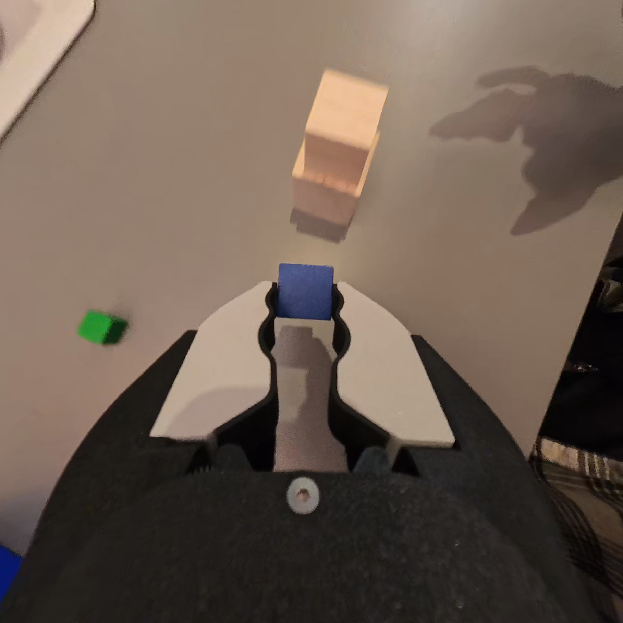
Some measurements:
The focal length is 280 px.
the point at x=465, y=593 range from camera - 1.6 inches.
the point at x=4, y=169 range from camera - 9.1 inches.
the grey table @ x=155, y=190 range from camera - 9.3 inches.
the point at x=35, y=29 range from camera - 9.5 inches.
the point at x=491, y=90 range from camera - 10.2 inches.
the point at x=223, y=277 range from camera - 9.1 inches.
